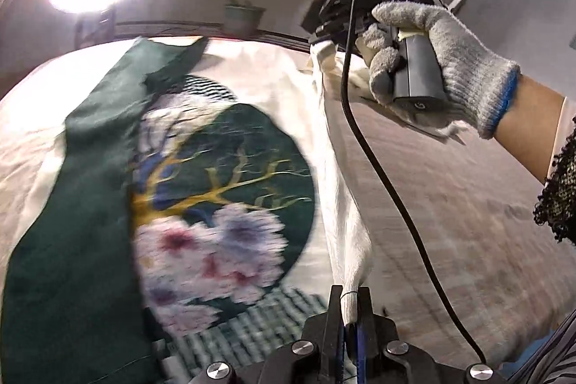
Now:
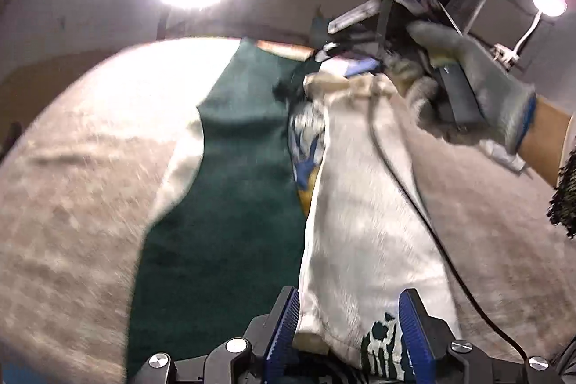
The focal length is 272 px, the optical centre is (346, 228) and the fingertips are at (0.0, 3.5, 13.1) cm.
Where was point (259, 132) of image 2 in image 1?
[111, 136]
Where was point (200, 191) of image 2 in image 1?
[50, 211]
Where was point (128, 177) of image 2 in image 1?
[6, 209]
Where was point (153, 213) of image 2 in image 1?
[14, 241]
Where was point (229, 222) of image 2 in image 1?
[69, 241]
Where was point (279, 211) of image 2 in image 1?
[108, 222]
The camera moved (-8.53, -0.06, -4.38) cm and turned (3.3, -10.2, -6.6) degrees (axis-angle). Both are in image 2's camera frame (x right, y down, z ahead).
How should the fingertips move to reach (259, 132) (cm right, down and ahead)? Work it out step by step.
Same point in image 1: (111, 136)
Lens distortion: too large to triangulate
Estimated depth ≈ 25.6 cm
Right of the camera ≈ -8.9 cm
Down from the camera ≈ -9.8 cm
Offset = (right, down, depth) − fingertips = (-8.9, -9.8, 25.6) − (0.0, 3.5, 13.1) = (-8.9, -13.3, 12.5) cm
Between the fingers? no
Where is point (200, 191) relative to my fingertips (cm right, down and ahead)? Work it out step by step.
Same point in image 1: (50, 211)
Lens distortion: too large to triangulate
Estimated depth ≈ 19.6 cm
Right of the camera ≈ -11.8 cm
Down from the camera ≈ -3.0 cm
Offset = (right, down, depth) − fingertips = (-11.8, -3.0, 19.6) − (0.0, 3.5, 13.1) = (-11.8, -6.5, 6.5) cm
Between the fingers? no
